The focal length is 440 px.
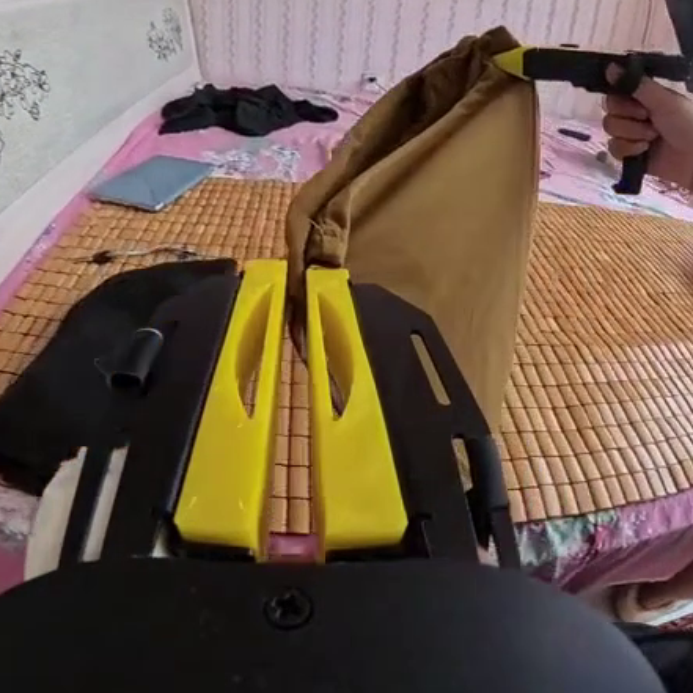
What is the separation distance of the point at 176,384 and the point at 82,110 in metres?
1.034

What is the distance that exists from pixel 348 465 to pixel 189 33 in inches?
78.72

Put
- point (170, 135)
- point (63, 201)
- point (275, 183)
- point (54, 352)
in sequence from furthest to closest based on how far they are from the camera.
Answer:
point (170, 135), point (275, 183), point (63, 201), point (54, 352)

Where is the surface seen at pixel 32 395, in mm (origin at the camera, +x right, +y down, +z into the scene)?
(-340, 67, 412)

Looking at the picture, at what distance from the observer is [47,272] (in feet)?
2.070

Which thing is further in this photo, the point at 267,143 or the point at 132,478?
the point at 267,143

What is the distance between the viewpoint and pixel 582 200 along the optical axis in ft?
3.638

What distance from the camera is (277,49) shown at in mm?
1633

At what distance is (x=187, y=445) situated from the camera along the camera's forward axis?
74 mm

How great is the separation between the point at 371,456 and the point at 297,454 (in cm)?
41.5

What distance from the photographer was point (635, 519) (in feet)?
1.524

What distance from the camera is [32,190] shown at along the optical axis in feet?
2.120

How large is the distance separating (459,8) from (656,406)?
1.830 m

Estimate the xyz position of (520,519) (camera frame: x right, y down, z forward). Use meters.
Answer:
(0.184, 0.187, 0.442)

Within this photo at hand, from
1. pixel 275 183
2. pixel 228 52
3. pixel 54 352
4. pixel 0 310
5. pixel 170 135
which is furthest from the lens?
pixel 228 52

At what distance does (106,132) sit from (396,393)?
1.149 m

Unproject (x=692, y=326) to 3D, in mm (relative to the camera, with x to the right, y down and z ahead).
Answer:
(678, -8, 727)

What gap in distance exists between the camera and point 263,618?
0.051 meters

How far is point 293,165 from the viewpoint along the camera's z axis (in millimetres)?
1056

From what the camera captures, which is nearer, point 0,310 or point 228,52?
point 0,310

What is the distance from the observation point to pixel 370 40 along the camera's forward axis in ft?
5.361

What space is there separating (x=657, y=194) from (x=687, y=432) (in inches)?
43.86

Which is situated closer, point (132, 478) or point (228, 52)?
point (132, 478)
